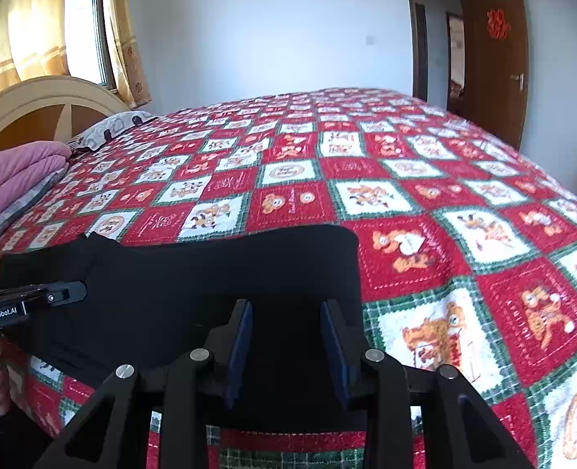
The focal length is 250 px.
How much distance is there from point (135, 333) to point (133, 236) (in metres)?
0.166

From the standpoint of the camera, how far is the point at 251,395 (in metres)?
0.121

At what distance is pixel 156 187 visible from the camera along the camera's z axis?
1.321 ft

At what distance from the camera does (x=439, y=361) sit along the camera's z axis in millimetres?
119

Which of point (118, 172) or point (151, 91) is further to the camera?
point (151, 91)

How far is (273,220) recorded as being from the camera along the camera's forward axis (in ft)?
0.880

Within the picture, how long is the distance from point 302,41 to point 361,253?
7.735ft

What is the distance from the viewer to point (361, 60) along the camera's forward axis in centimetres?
187.2

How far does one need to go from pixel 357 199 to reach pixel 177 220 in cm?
22.3

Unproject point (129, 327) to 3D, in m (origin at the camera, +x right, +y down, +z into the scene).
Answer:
(-0.126, 0.073, 0.163)

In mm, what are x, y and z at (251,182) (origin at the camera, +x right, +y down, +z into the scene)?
(-53, -76, 364)

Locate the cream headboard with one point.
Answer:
(22, 109)

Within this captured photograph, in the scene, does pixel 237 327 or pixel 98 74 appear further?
pixel 98 74

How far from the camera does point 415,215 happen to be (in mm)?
237

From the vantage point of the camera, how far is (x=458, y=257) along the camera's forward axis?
172mm

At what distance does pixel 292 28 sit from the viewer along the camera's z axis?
1712mm

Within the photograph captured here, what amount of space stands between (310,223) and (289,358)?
0.149m

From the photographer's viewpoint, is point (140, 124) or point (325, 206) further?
point (140, 124)
